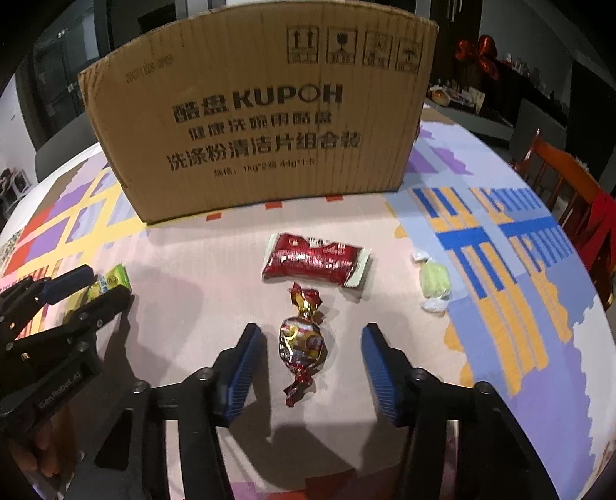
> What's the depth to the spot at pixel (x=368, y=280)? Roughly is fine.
roughly 15 cm
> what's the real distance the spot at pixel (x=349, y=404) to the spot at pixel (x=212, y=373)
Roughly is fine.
roughly 7 cm
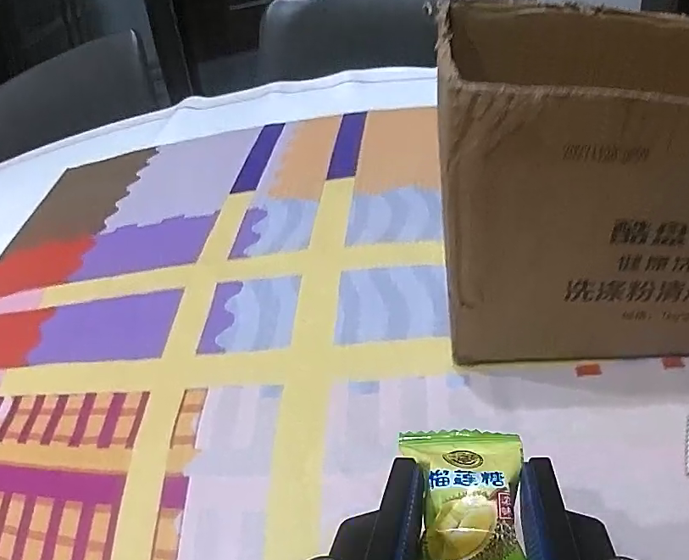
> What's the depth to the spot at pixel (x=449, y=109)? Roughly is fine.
roughly 17 cm
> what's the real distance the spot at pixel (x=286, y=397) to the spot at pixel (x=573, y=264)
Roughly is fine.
roughly 16 cm
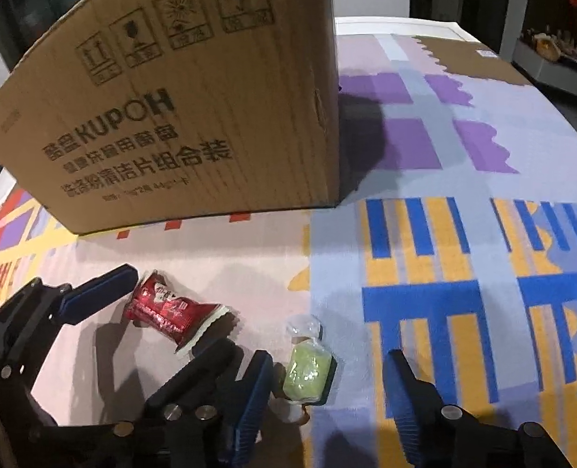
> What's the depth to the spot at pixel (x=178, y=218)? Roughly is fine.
roughly 19 cm
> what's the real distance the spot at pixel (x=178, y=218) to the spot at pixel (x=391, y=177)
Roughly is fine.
roughly 14 cm
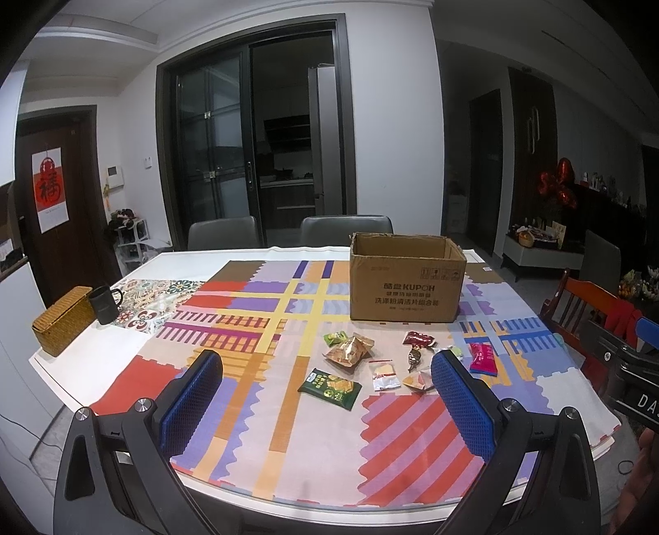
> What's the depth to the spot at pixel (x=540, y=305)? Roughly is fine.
roughly 166 cm
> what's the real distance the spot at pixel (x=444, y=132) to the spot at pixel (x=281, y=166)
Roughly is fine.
roughly 292 cm
